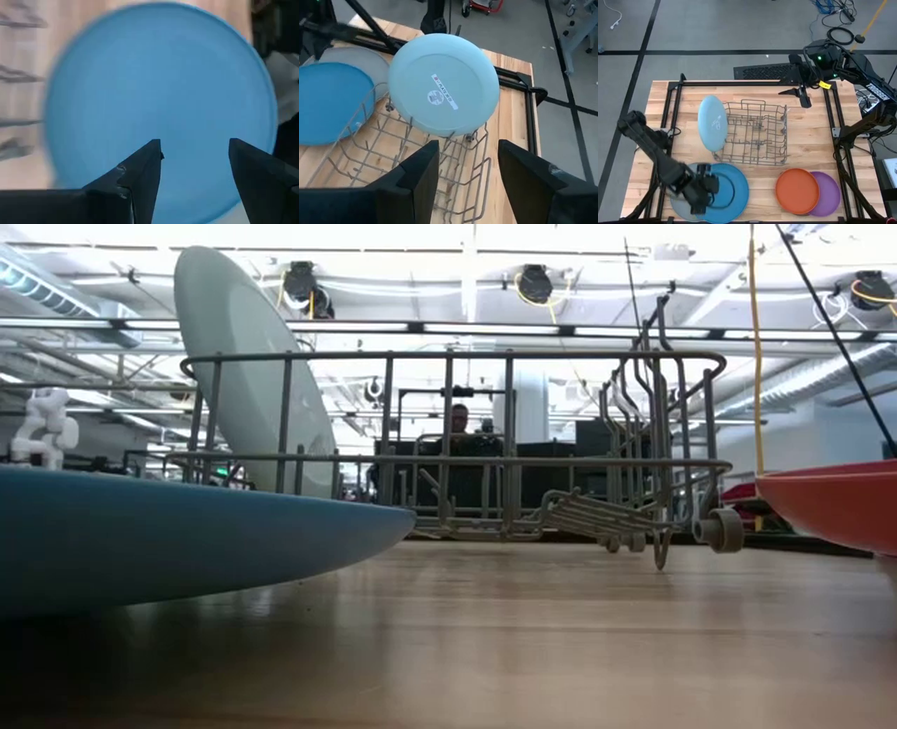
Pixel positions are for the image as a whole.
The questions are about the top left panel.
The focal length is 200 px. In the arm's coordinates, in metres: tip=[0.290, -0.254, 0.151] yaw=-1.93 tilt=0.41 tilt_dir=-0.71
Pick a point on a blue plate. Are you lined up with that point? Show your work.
Blue plate: at (158, 87)
Going straight down, the gripper lands at: (170, 133)
Offset right in the image ≈ -0.015 m
Offset up in the image ≈ 0.054 m
Image right, in the arm's axes = (cos(yaw), sin(yaw)) = (cos(-1.93), sin(-1.93)) = (-0.352, -0.936)
Image up, in the arm's axes = (-sin(yaw), cos(yaw)) = (0.936, -0.352)
Move = offset right · image right + offset up · image up = -0.015 · (-0.352, -0.936) + 0.054 · (0.936, -0.352) = (0.056, -0.005) m
Target = tip + move = (0.290, -0.254) + (0.056, -0.005) = (0.346, -0.259) m
Length of the move = √(0.056² + (-0.005)²) = 0.056 m
Lined up (within 0.02 m)? 0.056 ≥ 0.02, so no
